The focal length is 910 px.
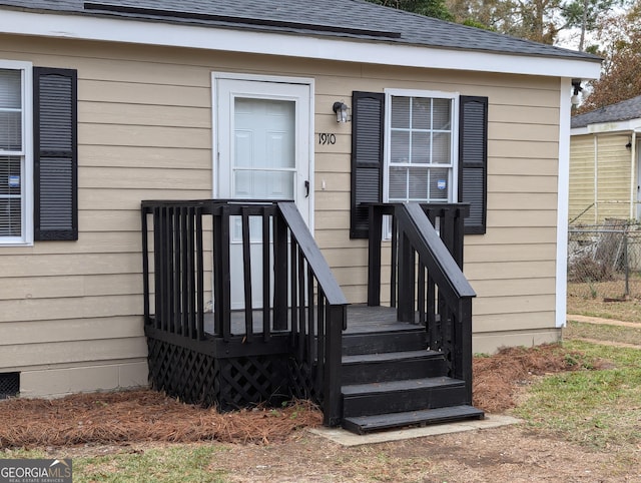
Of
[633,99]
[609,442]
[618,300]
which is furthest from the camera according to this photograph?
[633,99]

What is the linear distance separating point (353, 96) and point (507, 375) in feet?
8.76

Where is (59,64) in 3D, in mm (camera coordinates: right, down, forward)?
(-1920, -1301, 6711)

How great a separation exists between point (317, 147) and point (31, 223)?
7.92ft

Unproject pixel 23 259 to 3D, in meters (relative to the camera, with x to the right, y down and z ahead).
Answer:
(-2.17, 0.13, 6.67)

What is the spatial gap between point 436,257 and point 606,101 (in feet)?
79.7

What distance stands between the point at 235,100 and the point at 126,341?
2109mm

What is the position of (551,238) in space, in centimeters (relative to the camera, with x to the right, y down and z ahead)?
(222, -2, 879)

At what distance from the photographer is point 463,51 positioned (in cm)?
802

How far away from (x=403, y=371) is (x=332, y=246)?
5.90 feet

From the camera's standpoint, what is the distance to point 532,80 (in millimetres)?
8539

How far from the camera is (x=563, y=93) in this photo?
872cm

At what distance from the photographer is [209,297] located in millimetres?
7379

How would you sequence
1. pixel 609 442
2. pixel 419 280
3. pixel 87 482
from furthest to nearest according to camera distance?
pixel 419 280 > pixel 609 442 > pixel 87 482

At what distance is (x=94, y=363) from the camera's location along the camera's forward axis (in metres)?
6.97

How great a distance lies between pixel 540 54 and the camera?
8320mm

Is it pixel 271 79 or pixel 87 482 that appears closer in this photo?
pixel 87 482

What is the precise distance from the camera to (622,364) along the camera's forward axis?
8.09m

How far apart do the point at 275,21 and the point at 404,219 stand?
6.48ft

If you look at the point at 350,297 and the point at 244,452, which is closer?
the point at 244,452

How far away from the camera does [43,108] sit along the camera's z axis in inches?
262

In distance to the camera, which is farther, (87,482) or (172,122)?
(172,122)

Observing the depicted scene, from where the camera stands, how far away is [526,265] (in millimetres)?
8680
